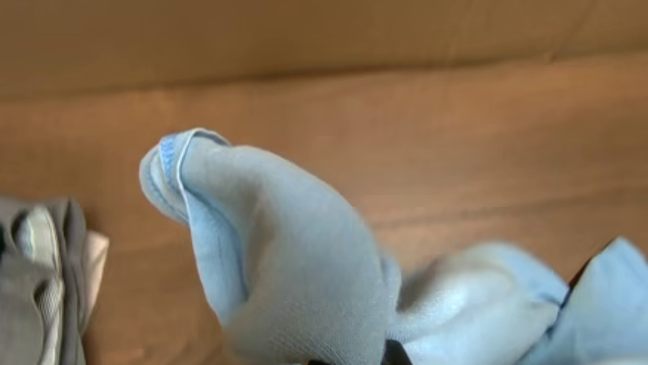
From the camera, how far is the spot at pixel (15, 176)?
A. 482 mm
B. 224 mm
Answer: A.
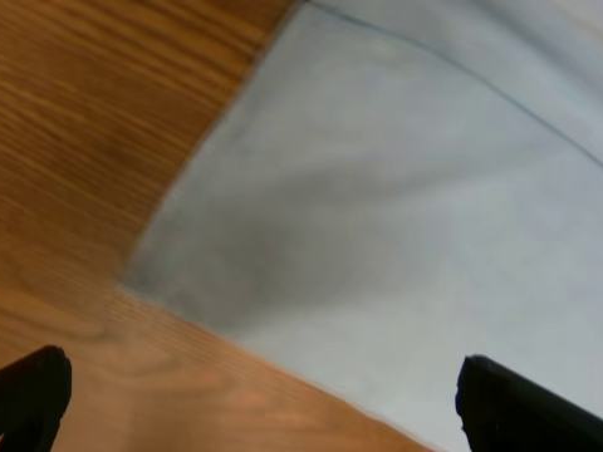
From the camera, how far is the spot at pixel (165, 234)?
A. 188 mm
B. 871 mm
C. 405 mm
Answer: A.
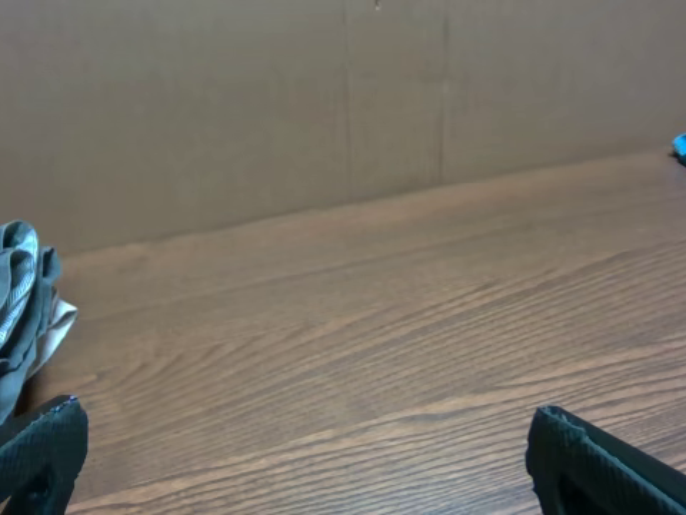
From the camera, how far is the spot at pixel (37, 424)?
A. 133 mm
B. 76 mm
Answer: B.
